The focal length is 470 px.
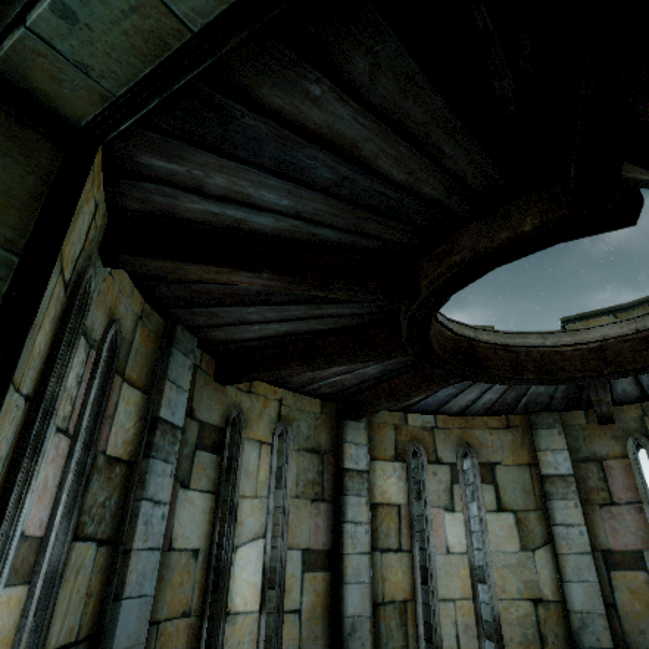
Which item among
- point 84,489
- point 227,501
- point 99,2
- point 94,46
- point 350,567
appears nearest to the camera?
point 99,2

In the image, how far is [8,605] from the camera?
290cm

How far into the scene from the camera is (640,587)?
692 cm

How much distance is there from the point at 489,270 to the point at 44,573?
3727mm

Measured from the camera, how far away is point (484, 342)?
19.0 ft

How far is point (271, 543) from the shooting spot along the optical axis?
21.4 ft

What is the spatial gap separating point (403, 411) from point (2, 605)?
626 cm

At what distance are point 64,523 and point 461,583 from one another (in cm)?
601

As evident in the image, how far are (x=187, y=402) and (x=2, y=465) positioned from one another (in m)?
3.13

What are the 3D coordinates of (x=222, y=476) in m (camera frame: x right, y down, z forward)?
(-1.20, 1.78, 5.91)

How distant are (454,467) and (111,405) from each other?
19.2 feet

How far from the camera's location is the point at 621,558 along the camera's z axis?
23.4ft

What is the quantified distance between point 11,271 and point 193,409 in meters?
4.02

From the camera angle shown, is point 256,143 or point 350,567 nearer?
point 256,143

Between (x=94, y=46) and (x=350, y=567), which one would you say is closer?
(x=94, y=46)

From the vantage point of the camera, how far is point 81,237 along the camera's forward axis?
9.64 feet

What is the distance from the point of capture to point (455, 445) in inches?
325

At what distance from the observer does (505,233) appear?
10.6 ft

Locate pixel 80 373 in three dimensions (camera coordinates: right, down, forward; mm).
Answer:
(-1746, 326, 3518)

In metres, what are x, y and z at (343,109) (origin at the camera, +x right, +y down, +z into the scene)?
(0.11, -1.23, 2.57)

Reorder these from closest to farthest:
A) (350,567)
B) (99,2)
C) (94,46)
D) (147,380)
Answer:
(99,2) → (94,46) → (147,380) → (350,567)

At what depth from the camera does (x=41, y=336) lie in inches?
101

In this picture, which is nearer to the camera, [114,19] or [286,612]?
[114,19]
